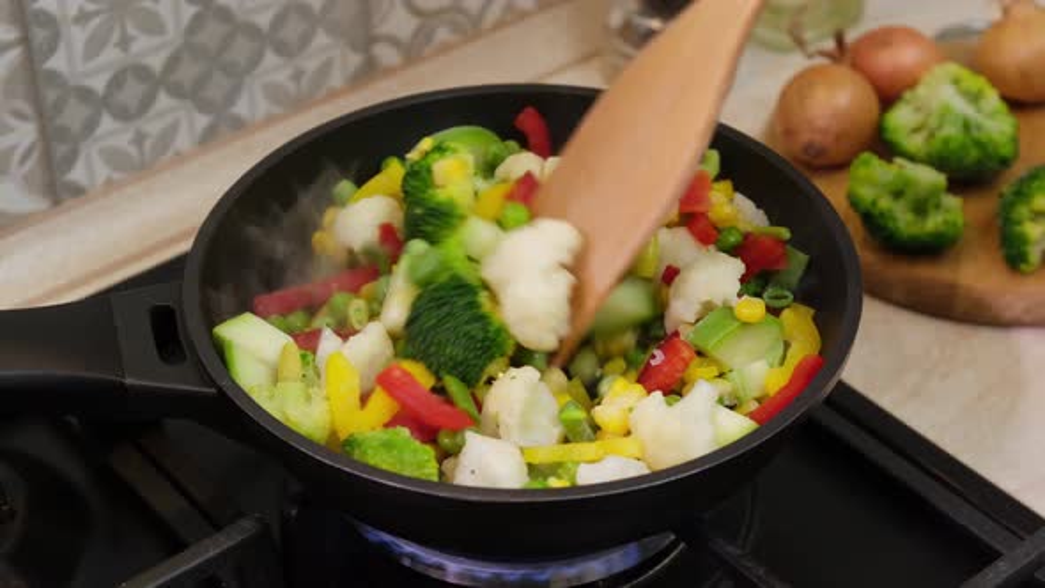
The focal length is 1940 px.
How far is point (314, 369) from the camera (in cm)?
72.3
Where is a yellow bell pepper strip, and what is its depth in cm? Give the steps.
Pixel: (583, 450)
Edge pixels: (523, 456), (642, 447)
Apparent size = sqrt((642 - 523)^2 + (456 - 447)^2) = 119 px
Real size: about 4.2 cm
Distance from the camera = focal length * real size / apparent size = 1940 * 4.2 / 119 = 68.5 cm
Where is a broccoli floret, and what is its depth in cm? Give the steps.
Pixel: (953, 124)
Edge pixels: (890, 108), (1017, 144)
Apparent size = sqrt((1017 - 890)^2 + (144 - 108)^2) = 132 px
Real size: about 6.1 cm
Distance from the camera = focal length * real size / apparent size = 1940 * 6.1 / 132 = 89.7 cm
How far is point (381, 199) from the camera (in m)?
0.780
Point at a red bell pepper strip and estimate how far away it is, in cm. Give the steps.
Pixel: (312, 293)
Edge pixels: (254, 310), (379, 271)
Apparent size = sqrt((379 - 254)^2 + (310 - 271)^2) = 131 px
Real size: about 5.3 cm
Distance from the camera = focal length * real size / apparent size = 1940 * 5.3 / 131 = 78.5 cm
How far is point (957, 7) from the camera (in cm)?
109.0
